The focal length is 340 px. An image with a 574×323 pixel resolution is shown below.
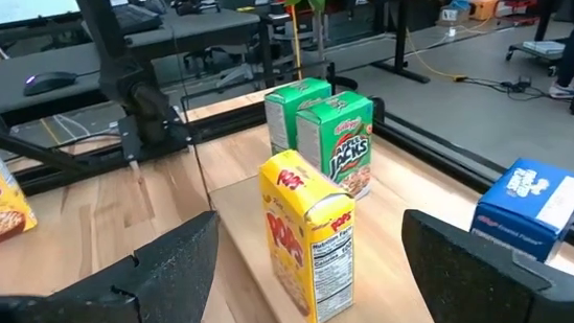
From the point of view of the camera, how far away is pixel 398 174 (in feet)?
1.727

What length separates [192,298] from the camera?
0.083 metres

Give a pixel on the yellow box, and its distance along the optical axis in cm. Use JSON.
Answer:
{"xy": [307, 239], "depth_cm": 22.0}

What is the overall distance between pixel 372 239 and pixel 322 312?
0.376ft

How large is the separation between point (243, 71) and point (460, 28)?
11.418 feet

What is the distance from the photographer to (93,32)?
52.8 centimetres

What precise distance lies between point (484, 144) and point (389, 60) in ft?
6.778

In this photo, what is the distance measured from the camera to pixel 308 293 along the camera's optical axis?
0.254m

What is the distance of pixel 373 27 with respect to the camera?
523.8cm

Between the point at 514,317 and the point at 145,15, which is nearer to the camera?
the point at 514,317

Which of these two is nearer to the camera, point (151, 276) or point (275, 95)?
point (151, 276)

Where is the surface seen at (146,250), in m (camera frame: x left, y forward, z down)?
(0.031, 0.075, 0.020)

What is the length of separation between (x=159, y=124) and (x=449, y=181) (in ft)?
1.647

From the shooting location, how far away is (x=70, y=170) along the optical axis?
23.32 inches

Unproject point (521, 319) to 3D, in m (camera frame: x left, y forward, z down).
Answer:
(-0.042, 0.060, 0.028)

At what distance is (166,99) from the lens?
62.5 cm

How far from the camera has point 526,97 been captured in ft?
9.457
